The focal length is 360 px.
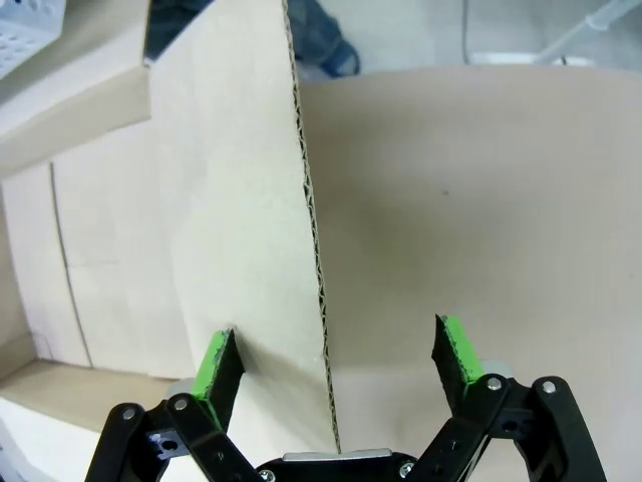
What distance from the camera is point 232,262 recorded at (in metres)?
0.142

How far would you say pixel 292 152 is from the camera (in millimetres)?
118

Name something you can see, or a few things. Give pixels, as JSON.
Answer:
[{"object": "basket", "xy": [25, 25]}]

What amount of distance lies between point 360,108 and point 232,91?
155 mm

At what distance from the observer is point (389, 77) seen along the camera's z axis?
25.2 cm

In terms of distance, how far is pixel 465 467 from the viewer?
6.9 cm

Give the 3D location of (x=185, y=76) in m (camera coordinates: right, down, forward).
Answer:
(-0.062, -0.078, 0.145)

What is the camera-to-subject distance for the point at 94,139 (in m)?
0.293

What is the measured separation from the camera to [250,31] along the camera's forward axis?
0.384ft

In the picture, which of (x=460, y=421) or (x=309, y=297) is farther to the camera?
(x=309, y=297)

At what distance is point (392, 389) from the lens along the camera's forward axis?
29.7 cm

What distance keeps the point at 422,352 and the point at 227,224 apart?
0.212 metres

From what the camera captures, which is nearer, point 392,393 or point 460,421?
point 460,421

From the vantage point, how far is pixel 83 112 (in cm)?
22.5

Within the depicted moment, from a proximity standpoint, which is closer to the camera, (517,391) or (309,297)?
(517,391)

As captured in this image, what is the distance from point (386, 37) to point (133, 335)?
109.9 centimetres

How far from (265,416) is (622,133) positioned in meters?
0.331

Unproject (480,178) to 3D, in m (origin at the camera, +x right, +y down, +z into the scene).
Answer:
(0.119, -0.053, 0.253)
